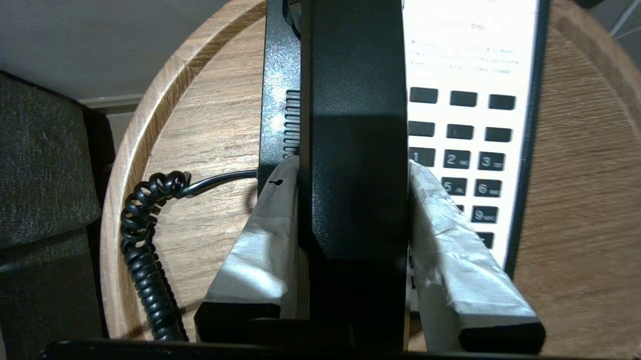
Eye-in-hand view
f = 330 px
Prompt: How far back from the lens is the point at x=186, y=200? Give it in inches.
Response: Roughly 8.6 in from the viewpoint.

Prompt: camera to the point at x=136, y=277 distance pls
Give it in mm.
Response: Around 200 mm.

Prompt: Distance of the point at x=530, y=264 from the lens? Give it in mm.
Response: I'd estimate 253 mm.

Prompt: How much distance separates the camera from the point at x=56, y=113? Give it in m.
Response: It's 0.572 m away.

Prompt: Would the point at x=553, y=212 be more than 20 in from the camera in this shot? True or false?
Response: false

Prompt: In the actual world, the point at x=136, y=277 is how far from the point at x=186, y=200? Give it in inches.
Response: Straight line: 2.2 in.

